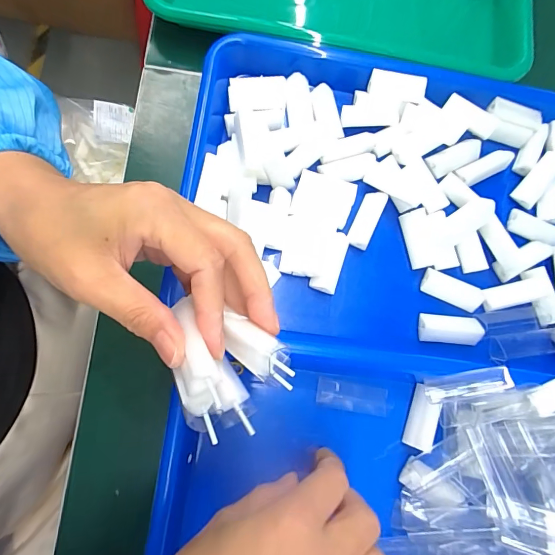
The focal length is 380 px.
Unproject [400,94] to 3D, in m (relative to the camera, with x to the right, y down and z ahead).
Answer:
(0.102, -0.152, 0.315)

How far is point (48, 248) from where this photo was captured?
0.182 meters

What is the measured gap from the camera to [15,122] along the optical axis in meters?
0.212

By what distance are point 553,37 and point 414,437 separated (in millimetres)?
421

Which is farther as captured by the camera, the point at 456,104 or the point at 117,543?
the point at 456,104

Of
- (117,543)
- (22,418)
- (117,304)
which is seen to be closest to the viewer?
(117,304)

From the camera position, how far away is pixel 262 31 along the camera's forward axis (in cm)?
30.6

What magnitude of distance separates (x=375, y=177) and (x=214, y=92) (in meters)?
0.148

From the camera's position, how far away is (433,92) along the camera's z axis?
0.317 meters

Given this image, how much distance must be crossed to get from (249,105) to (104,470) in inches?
11.50

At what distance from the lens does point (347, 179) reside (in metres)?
0.305

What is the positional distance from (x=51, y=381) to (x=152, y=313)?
0.202 metres

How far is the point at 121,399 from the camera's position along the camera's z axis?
27.8cm

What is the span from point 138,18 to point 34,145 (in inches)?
41.30

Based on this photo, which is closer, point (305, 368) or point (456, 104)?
point (305, 368)

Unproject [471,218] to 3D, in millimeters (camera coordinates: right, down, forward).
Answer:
(152, -46, 299)

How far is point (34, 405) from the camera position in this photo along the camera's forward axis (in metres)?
0.308

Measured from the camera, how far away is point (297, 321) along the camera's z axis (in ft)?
0.947

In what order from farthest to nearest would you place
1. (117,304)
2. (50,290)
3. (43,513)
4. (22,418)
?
(43,513) > (50,290) > (22,418) > (117,304)

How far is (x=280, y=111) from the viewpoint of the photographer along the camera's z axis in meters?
0.309

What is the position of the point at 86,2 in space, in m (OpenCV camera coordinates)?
(-0.503, -0.723, 0.998)

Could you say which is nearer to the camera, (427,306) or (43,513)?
(427,306)

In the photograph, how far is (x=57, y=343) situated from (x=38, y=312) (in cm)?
3.1
